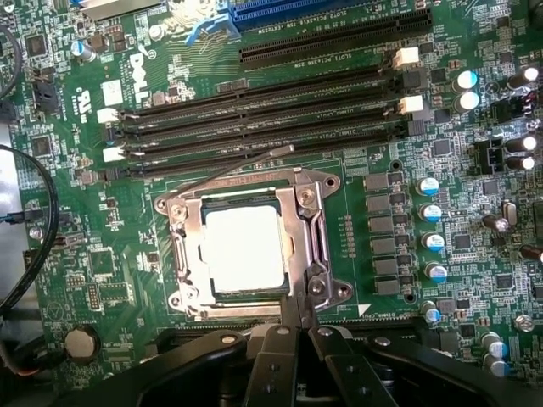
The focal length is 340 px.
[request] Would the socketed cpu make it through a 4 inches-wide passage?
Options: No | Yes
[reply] Yes
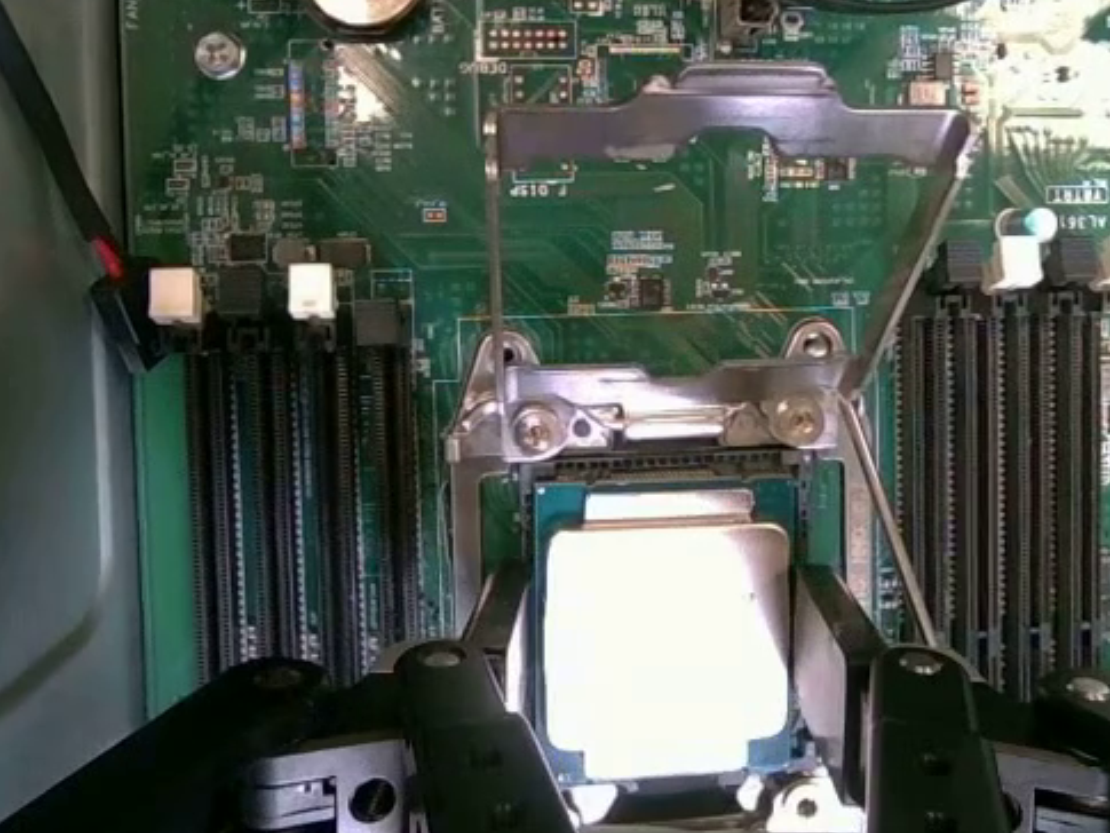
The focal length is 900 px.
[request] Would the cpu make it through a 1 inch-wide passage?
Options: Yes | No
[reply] No
